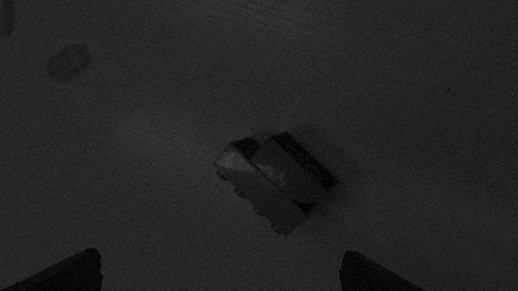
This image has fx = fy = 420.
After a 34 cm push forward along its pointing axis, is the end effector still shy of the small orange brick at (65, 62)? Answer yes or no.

no

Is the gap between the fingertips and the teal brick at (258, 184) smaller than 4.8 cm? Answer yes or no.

no

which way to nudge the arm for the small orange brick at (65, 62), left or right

left

